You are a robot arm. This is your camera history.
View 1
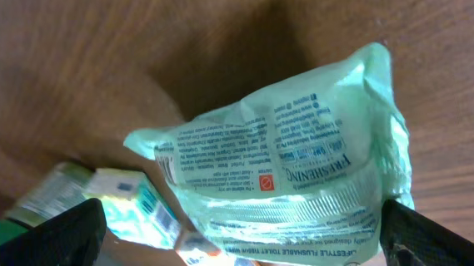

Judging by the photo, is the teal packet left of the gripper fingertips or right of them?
right
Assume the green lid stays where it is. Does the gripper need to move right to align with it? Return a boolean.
false
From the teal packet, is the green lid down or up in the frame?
down
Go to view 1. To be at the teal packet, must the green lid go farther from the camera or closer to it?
closer
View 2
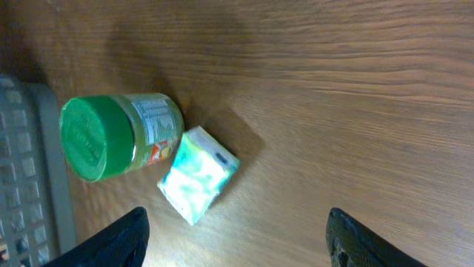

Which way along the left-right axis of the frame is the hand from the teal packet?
right
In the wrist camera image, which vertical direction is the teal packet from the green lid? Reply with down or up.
down
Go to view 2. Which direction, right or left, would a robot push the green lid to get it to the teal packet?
right
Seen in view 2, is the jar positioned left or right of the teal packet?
left
